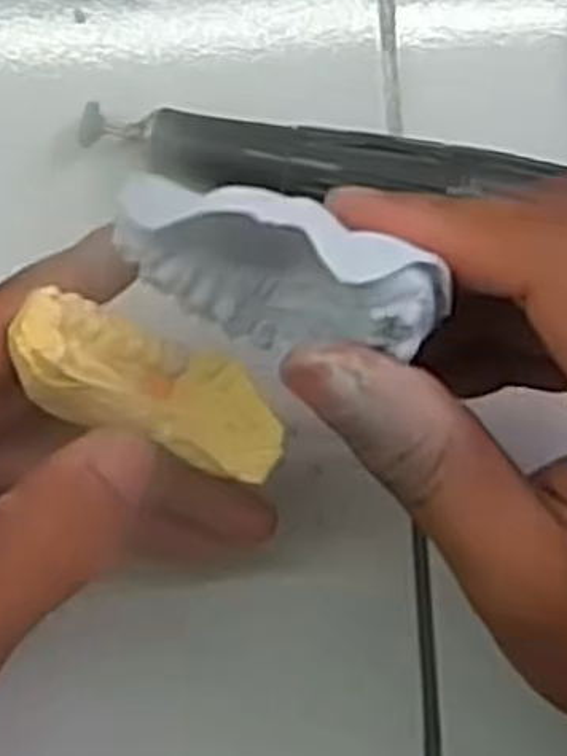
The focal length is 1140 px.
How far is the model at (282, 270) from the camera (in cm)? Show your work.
Endpoints: (117, 202), (427, 341)
Real size ≈ 6.5 cm
Apparent size = sqrt((427 - 117)^2 + (341 - 202)^2) = 340 px
Distance from the camera = focal length * real size / apparent size = 1140 * 6.5 / 340 = 21.8 cm
